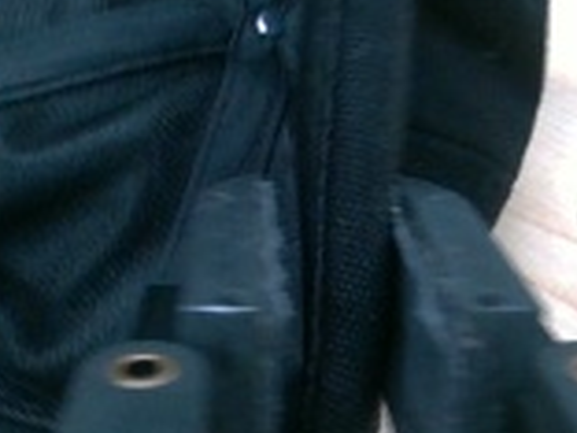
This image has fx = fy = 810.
Q: I'd like the distance from the camera to the spot at (242, 316). Tell me briefly.
A: Depth: 7.6 cm.
Q: Camera distance of the spot at (527, 231)? Tell me briefly.
A: I'd say 16.5 cm.
Q: What's the depth of the spot at (75, 123) in this frame? Tell me briefly.
A: 15.9 cm from the camera.
Q: Along the viewing direction, how far away is the spot at (153, 197)? Tell me briefly.
A: Its depth is about 15.5 cm.
Q: Tell me which of the spot at (35, 297) and the spot at (142, 405) sits nearer to the lens. Tell me briefly.
A: It looks like the spot at (142, 405) is nearer.
Q: Any idea how far the spot at (35, 297) is from the spot at (552, 160)? Tell me briefly.
A: My estimate is 11.1 cm.
Q: From this vantage point, how far off is the spot at (552, 160)? Tell me briefly.
A: Close to 17.5 cm.
Q: What's the length of the vector from the spot at (242, 316) to the spot at (142, 405)? Tell me briefly.
A: My estimate is 1.4 cm.
